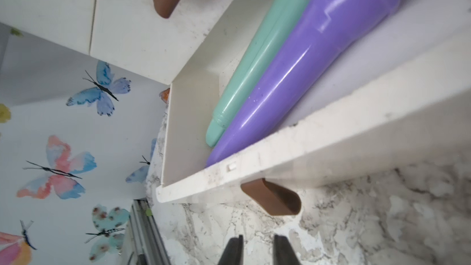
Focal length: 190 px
Lateral offset, tool tip to the purple microphone seen at (303, 73) (inches)? 1.3 inches right
From where this photo was taken, how far away is the purple microphone seen at (303, 73) (inches)? 5.2 inches
up/down in my cam frame to face the purple microphone seen at (303, 73) Up
